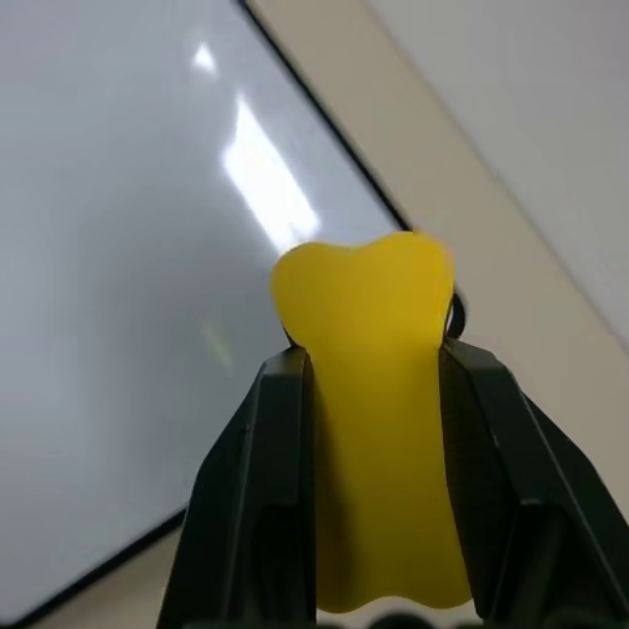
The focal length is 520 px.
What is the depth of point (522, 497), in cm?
6.1
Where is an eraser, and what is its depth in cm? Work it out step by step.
Location: (368, 419)
Opposite edges: (360, 246), (377, 598)
Apparent span = sqrt((377 - 360)^2 + (598 - 246)^2) = 352 px
Actual span ≈ 6.2 cm
Depth = focal length * actual span / apparent span = 520 * 6.2 / 352 = 9.2 cm
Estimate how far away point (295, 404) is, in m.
0.073
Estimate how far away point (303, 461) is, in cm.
6.5
